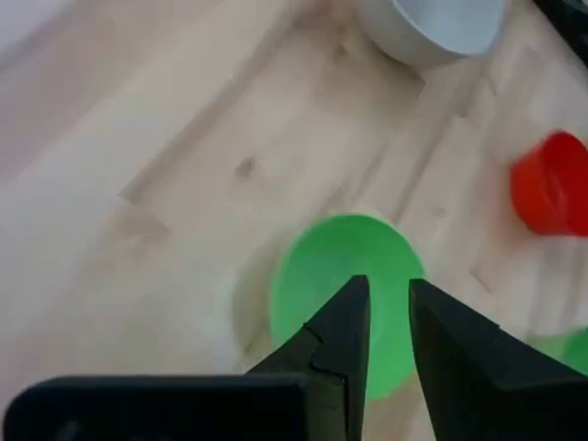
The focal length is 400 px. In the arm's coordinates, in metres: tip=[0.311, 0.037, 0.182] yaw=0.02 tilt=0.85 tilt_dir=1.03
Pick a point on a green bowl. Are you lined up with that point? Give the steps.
Green bowl: at (352, 245)
Where the gripper would land if it went straight down: (225, 335)
Gap right in the picture ≈ 0.084 m
Gap up in the picture ≈ 0.068 m
Picture right, in the arm's axes = (cos(yaw), sin(yaw)) = (cos(0.02), sin(0.02)) = (1.000, 0.020)
Picture up, in the arm's axes = (-sin(yaw), cos(yaw)) = (-0.020, 1.000)
Move = gap right × picture right + gap up × picture up = 0.084 × (1.000, 0.020) + 0.068 × (-0.020, 1.000) = (0.083, 0.070) m
New position = tip + move = (0.311, 0.037) + (0.083, 0.070) = (0.394, 0.107) m
Length of the move = √(0.083² + 0.070²) = 0.109 m
Lined up (within 0.02 m)? 0.109 ≥ 0.02, so no
